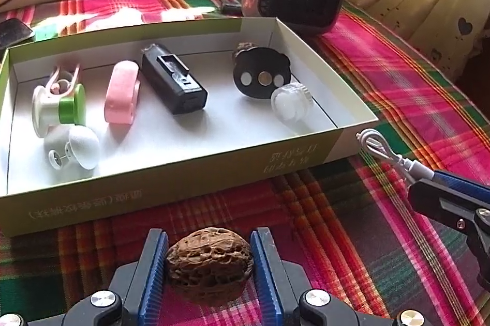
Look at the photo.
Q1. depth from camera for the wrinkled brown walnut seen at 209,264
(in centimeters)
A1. Approx. 10.1 cm

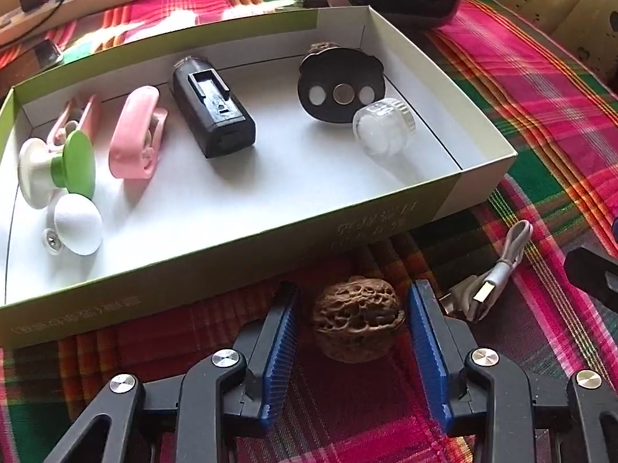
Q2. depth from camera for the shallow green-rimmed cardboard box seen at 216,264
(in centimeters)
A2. Approx. 10.3 cm

